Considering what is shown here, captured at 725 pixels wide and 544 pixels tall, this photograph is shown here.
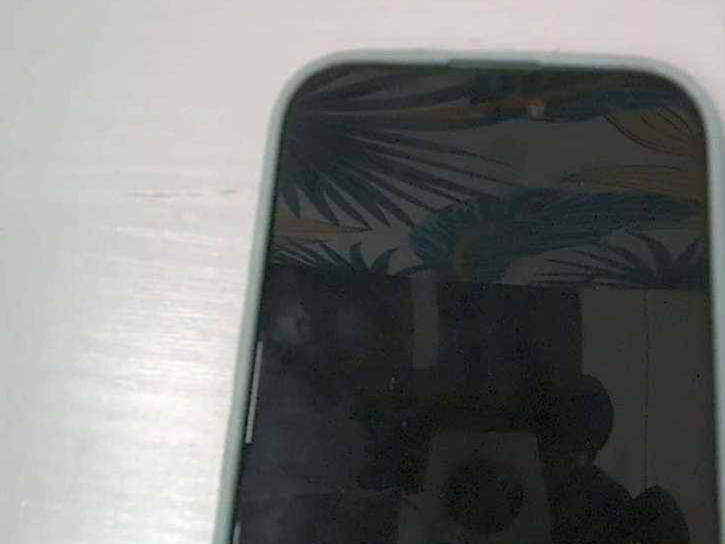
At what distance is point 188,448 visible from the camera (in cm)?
11.4

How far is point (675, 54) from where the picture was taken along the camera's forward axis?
12.0 cm

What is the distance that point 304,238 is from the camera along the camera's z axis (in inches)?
4.39

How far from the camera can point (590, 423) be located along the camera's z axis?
3.78 inches

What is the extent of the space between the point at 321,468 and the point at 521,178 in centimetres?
5.3

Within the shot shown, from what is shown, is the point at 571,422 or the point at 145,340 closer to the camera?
the point at 571,422

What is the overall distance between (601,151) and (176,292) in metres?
0.08

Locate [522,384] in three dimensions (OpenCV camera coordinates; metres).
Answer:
(0.025, 0.016, 0.099)

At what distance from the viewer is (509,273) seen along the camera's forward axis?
105 mm

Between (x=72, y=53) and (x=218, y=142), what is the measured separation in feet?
0.12

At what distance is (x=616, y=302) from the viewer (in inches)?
3.96

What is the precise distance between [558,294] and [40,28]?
111 mm

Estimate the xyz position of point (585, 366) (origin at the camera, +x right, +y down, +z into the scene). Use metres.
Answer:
(0.034, 0.013, 0.099)

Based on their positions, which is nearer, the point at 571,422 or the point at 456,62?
the point at 571,422

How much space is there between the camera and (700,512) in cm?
9.0

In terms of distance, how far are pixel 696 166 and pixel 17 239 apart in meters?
0.12

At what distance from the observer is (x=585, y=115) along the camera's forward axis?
0.361 ft

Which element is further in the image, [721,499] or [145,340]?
[145,340]

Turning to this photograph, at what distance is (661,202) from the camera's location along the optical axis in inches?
4.09

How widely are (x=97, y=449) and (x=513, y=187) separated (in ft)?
0.26

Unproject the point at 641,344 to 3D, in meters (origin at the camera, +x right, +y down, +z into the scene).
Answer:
(0.043, 0.010, 0.098)
